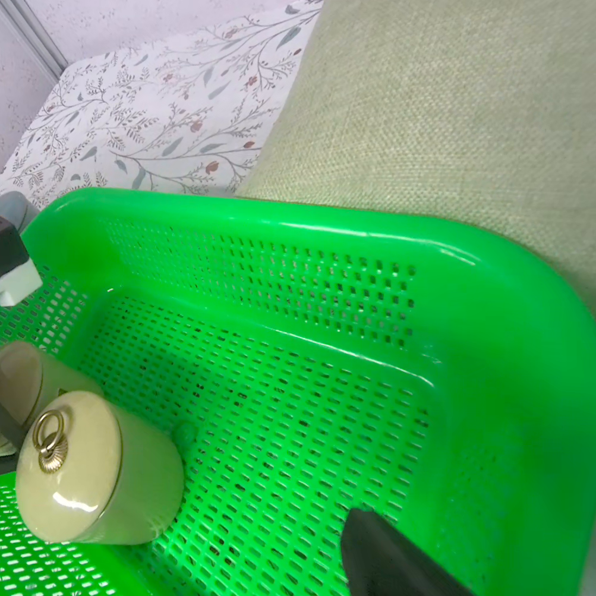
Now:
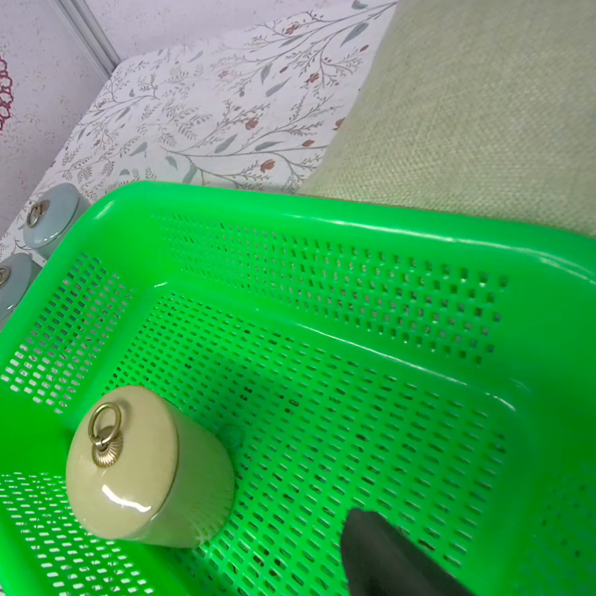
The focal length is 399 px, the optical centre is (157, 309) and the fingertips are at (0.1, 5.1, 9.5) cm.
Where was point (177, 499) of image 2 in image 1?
[130, 498]
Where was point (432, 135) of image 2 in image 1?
[345, 138]
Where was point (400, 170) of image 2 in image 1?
[320, 171]
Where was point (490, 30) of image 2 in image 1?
[390, 41]
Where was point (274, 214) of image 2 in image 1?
[213, 216]
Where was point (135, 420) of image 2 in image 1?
[78, 425]
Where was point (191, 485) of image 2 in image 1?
[142, 483]
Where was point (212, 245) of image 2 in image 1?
[158, 247]
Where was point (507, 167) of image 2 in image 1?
[409, 168]
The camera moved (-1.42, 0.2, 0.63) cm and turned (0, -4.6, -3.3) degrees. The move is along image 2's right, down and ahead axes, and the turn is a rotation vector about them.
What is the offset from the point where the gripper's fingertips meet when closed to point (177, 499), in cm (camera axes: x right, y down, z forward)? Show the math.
In image 1: (130, 498)
Lens distortion: small
Without the rotation = (130, 498) rotated by (0, 4.6, 3.3) degrees = (151, 496)
Shift in x = 151 - 177 = -26 px
Pixels from centre = 151 - 157 = -6 px
Depth = (focal length * move right - pixels from centre * move ahead) / shift = (399 * (-1.42) - (-6) * 0.63) / (-26) = (-566.58 - (-3.78)) / (-26) = -562.8 / (-26) = 21.6 cm
Right of the camera ~ 1.1 cm
Down from the camera ~ 9.6 cm
Offset = (right, down, depth) - fingertips = (1.1, 9.6, 21.6) - (0.1, 5.1, 9.5) = (1.0, 4.5, 12.1) cm
Between the fingers? no
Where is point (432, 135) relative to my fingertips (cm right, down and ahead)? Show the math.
In image 1: (345, 138)
Lens distortion: small
Without the rotation = (345, 138) rotated by (0, 4.6, 3.3) degrees = (396, 143)
Shift in x = 396 - 432 = -36 px
Pixels from centre = 396 - 157 = 239 px
Depth = (focal length * move right - pixels from centre * move ahead) / shift = (399 * (-1.42) - 239 * 0.63) / (-36) = (-566.58 - 150.57) / (-36) = -717.15 / (-36) = 19.9 cm
Right of the camera ~ 13.7 cm
Down from the camera ~ -8.1 cm
Offset = (right, down, depth) - fingertips = (13.7, -8.1, 19.9) - (0.1, 5.1, 9.5) = (13.6, -13.2, 10.4) cm
Between the fingers? no
